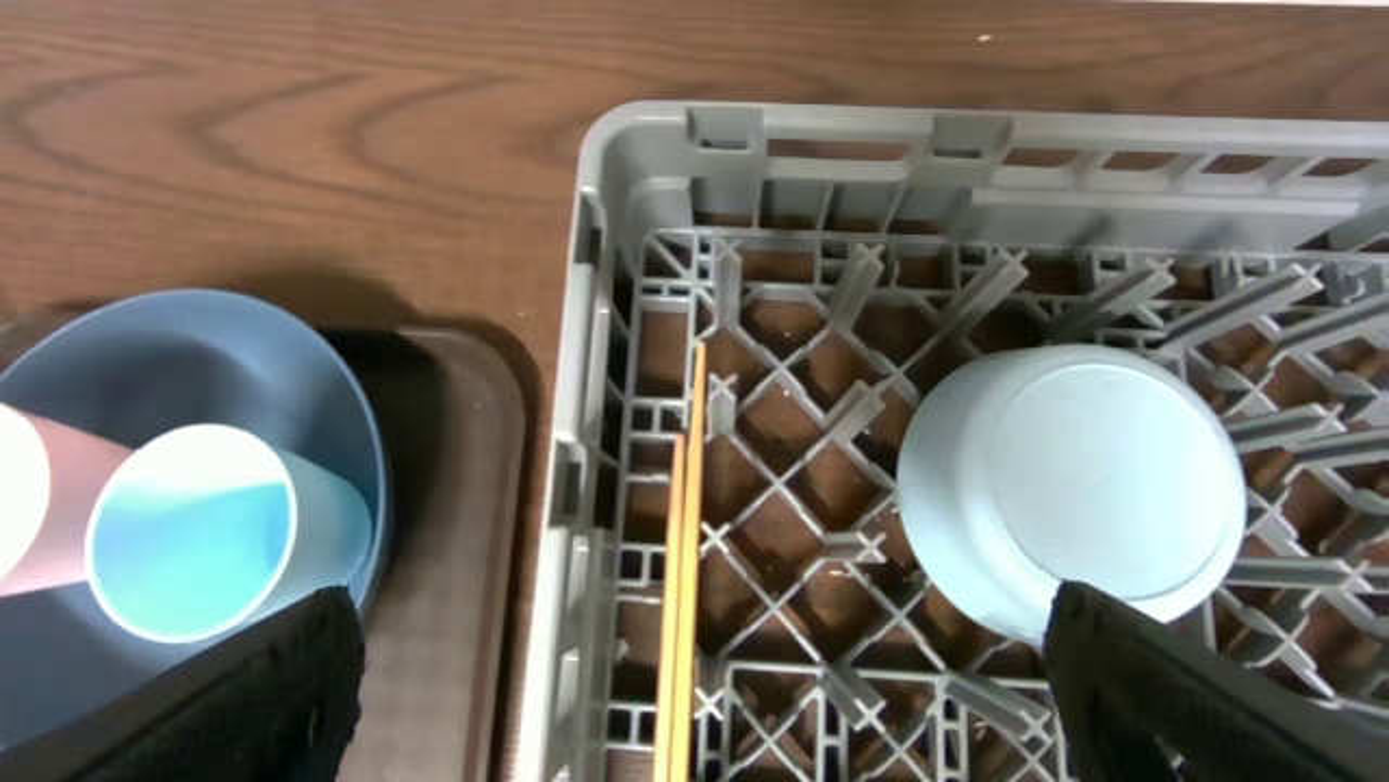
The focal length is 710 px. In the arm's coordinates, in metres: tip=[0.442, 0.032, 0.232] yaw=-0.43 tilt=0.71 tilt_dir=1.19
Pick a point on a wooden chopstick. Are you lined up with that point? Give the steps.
Wooden chopstick: at (678, 459)
Going straight down, the gripper lands at: (712, 605)
Gap right in the picture ≈ -0.015 m
Gap up in the picture ≈ 0.064 m
Picture right, in the arm's axes = (cos(yaw), sin(yaw)) = (cos(-0.43), sin(-0.43)) = (0.909, -0.417)
Picture up, in the arm's axes = (-sin(yaw), cos(yaw)) = (0.417, 0.909)
Move = gap right × picture right + gap up × picture up = -0.015 × (0.909, -0.417) + 0.064 × (0.417, 0.909) = (0.013, 0.064) m
Goal = tip + move = (0.442, 0.032) + (0.013, 0.064) = (0.455, 0.096) m
Length of the move = √(0.013² + 0.064²) = 0.065 m
Lined up (within 0.02 m)? 0.065 ≥ 0.02, so no
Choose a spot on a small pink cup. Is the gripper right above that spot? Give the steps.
Small pink cup: at (59, 463)
Going straight down, the gripper lands at: (712, 605)
Gap right in the picture ≈ -0.246 m
Gap up in the picture ≈ 0.051 m
Picture right, in the arm's axes = (cos(yaw), sin(yaw)) = (cos(-0.43), sin(-0.43)) = (0.909, -0.417)
Picture up, in the arm's axes = (-sin(yaw), cos(yaw)) = (0.417, 0.909)
Move = gap right × picture right + gap up × picture up = -0.246 × (0.909, -0.417) + 0.051 × (0.417, 0.909) = (-0.202, 0.149) m
Goal = tip + move = (0.442, 0.032) + (-0.202, 0.149) = (0.240, 0.181) m
Length of the move = √((-0.202)² + 0.149²) = 0.251 m
Lined up (within 0.02 m)? 0.251 ≥ 0.02, so no
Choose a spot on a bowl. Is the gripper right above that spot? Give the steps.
Bowl: at (170, 359)
Going straight down, the gripper lands at: (712, 605)
Gap right in the picture ≈ -0.266 m
Gap up in the picture ≈ 0.115 m
Picture right, in the arm's axes = (cos(yaw), sin(yaw)) = (cos(-0.43), sin(-0.43)) = (0.909, -0.417)
Picture up, in the arm's axes = (-sin(yaw), cos(yaw)) = (0.417, 0.909)
Move = gap right × picture right + gap up × picture up = -0.266 × (0.909, -0.417) + 0.115 × (0.417, 0.909) = (-0.194, 0.215) m
Goal = tip + move = (0.442, 0.032) + (-0.194, 0.215) = (0.248, 0.247) m
Length of the move = √((-0.194)² + 0.215²) = 0.290 m
Lined up (within 0.02 m)? 0.290 ≥ 0.02, so no
